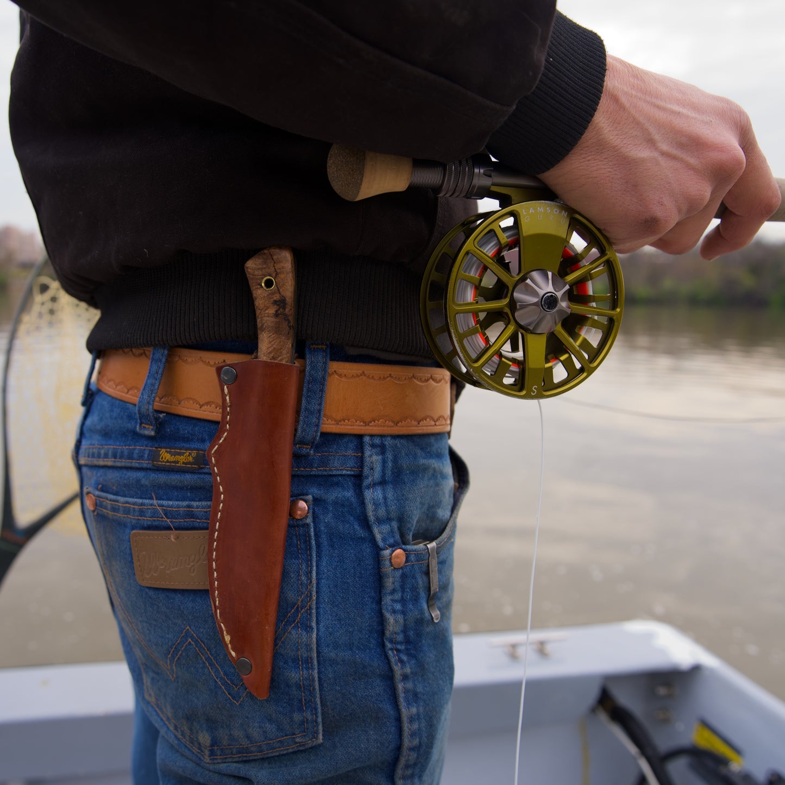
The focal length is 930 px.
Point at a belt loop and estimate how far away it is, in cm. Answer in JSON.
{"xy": [312, 397], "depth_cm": 48.9}
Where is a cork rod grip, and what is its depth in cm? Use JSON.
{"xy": [366, 173], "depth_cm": 45.0}
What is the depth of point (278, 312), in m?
0.474
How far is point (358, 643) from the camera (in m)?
0.481
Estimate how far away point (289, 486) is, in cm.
47.7
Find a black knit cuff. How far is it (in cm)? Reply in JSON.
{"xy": [555, 102], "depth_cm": 47.3}
